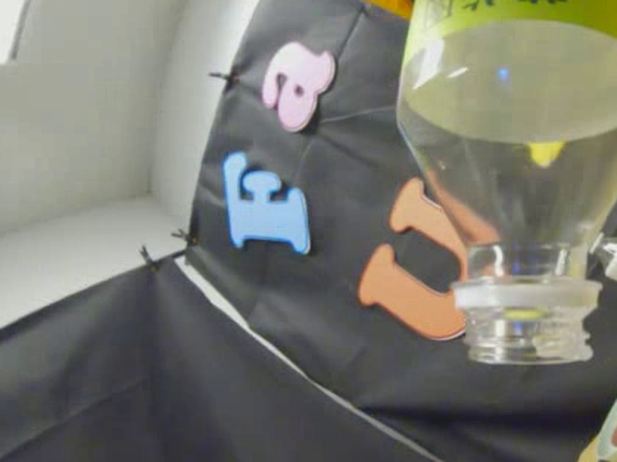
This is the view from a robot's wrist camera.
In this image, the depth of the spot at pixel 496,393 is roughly 34.2 in.
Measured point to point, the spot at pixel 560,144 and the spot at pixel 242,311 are 54.5 in apart.
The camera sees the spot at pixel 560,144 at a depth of 3.4 in.
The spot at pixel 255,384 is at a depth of 46.5 in.
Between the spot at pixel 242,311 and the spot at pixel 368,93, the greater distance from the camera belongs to the spot at pixel 242,311.
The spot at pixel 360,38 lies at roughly 39.4 in from the camera.
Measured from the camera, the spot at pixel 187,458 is 37.9 in away.
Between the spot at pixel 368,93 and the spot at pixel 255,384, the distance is 33.7 in.
